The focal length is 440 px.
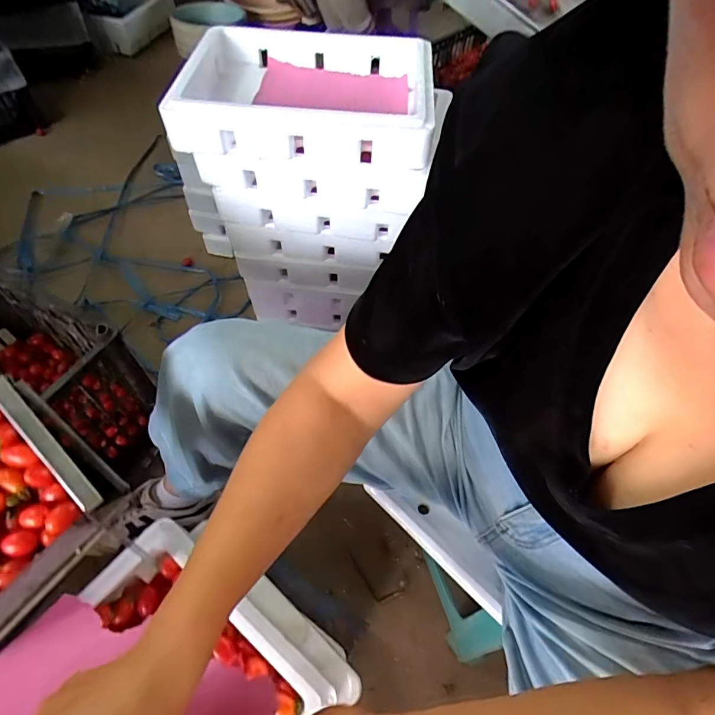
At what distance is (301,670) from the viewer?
1.378 feet

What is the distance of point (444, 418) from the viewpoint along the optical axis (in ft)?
1.564

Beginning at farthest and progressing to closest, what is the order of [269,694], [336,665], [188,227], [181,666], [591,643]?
[188,227], [336,665], [591,643], [269,694], [181,666]

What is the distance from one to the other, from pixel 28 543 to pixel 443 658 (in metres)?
0.609

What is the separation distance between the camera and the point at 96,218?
127.2cm

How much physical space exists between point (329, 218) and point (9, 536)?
0.537 m

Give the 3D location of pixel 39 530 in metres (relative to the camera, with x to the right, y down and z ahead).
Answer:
(-0.291, 0.159, 0.400)

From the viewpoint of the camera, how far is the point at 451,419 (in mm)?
478

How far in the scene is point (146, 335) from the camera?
104.3 centimetres

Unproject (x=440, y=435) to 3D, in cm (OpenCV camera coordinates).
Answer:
(9.1, 8.6, 48.1)

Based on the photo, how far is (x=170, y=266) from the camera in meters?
1.171

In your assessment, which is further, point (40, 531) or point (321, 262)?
point (321, 262)

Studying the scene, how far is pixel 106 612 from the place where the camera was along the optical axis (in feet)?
1.425

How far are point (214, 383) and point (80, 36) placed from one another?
229.9cm

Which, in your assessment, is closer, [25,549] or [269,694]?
[269,694]

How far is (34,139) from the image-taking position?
62.35 inches

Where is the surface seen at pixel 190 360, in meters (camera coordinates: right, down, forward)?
(-0.174, 0.003, 0.455)

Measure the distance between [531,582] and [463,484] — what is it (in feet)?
0.355

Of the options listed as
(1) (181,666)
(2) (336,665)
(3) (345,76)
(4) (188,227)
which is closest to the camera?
(1) (181,666)

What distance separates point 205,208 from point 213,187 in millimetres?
472

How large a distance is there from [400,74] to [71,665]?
2.757 feet

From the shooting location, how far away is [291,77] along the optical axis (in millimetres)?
703
